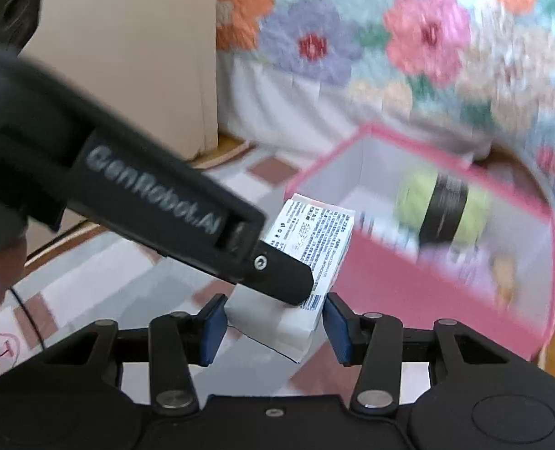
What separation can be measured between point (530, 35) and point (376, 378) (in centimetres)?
39.5

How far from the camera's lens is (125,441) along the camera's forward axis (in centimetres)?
4.3

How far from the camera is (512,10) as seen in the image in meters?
0.248

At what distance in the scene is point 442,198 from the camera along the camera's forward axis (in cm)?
35.1

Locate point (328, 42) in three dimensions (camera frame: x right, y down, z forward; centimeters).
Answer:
(7.7, -27.5, 45.5)

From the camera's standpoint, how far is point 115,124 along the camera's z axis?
0.063m

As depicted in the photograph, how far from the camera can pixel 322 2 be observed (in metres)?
0.415

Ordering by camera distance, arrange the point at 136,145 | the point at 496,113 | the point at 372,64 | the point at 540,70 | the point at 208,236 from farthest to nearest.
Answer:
the point at 372,64, the point at 496,113, the point at 540,70, the point at 208,236, the point at 136,145

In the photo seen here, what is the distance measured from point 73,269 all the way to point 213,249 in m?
0.342

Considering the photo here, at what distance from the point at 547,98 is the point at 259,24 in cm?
41.5

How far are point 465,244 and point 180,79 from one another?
425 millimetres

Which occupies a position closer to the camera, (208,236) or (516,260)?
(208,236)

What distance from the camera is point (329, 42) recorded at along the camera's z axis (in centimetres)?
45.4

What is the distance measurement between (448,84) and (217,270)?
439 millimetres

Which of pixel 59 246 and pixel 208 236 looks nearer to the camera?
pixel 208 236

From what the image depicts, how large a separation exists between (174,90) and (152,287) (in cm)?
26.9

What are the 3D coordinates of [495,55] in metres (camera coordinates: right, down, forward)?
(0.259, -0.200, 0.302)

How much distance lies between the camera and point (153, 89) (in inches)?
15.83

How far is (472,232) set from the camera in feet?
1.121

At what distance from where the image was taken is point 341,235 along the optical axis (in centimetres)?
14.3

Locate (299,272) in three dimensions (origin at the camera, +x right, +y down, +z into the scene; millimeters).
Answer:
(8, 16, 117)

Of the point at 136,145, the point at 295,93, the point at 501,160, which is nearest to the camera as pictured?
the point at 136,145

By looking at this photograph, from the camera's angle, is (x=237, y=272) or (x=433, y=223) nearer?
(x=237, y=272)
